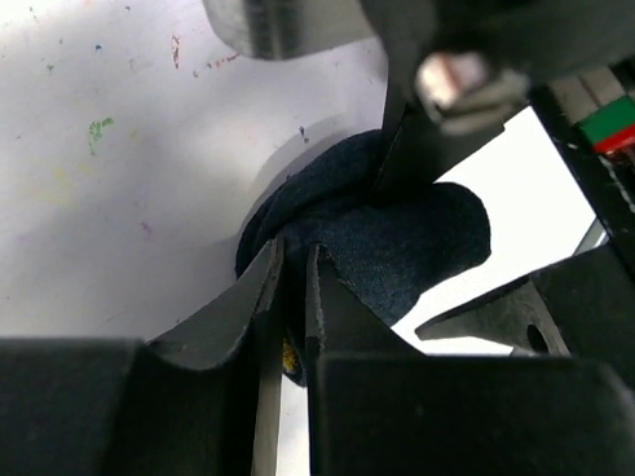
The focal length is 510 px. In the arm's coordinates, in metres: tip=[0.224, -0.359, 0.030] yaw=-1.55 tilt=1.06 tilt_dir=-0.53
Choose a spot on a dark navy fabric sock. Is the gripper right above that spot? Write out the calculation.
Dark navy fabric sock: pixel (393, 248)
Going straight down, the gripper lands at: (256, 239)
Gap right in the picture: about 0.025 m
Gap up in the picture: about -0.002 m
Picture right, in the arm's axes = (cos(yaw), sin(yaw)) = (cos(-1.55), sin(-1.55)) = (0.021, -1.000)
Picture up, in the arm's axes = (-sin(yaw), cos(yaw)) = (1.000, 0.021)
Move = gap right * picture right + gap up * picture up = 0.025 * (0.021, -1.000) + (-0.002) * (1.000, 0.021) = (-0.001, -0.025) m
New position = tip + move = (0.224, -0.359) + (-0.001, -0.025) = (0.223, -0.384) m
Distance to move = sqrt((-0.001)^2 + (-0.025)^2) = 0.025 m
Lined up (within 0.02 m)? 0.025 >= 0.02, so no
